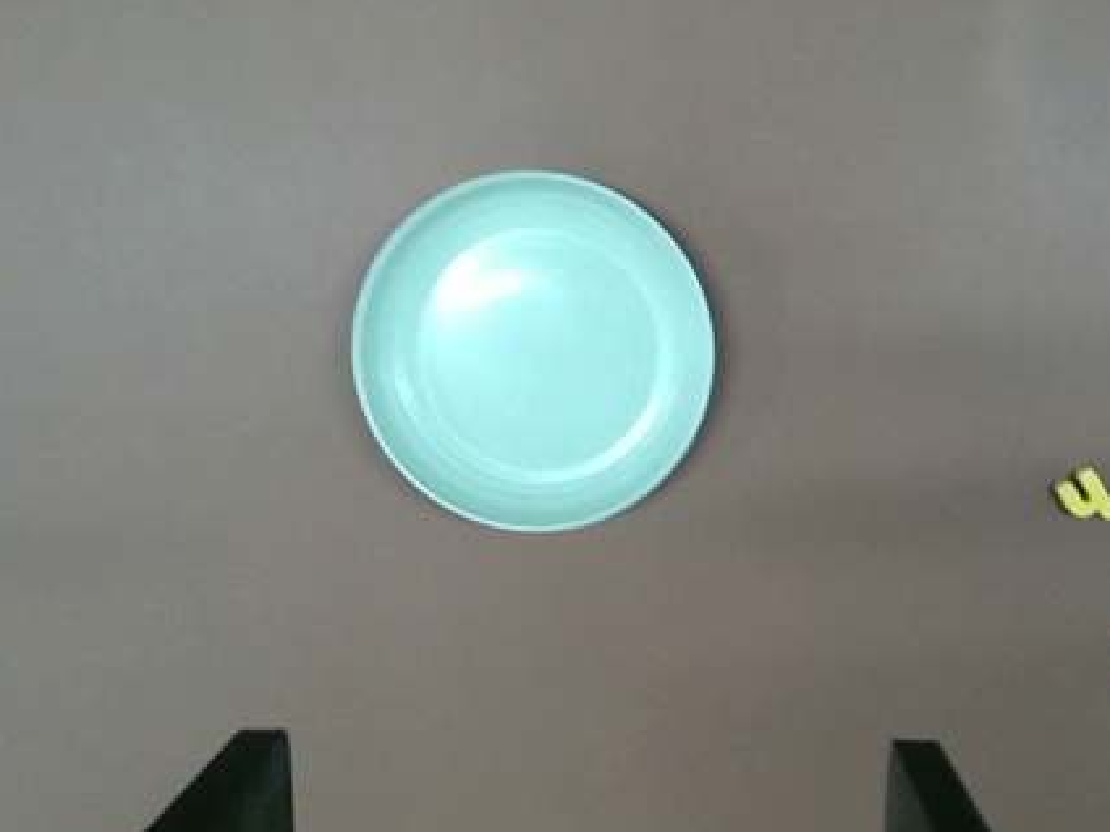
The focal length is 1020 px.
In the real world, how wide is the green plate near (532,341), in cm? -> 19.9 cm
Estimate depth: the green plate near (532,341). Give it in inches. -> 22.7 in
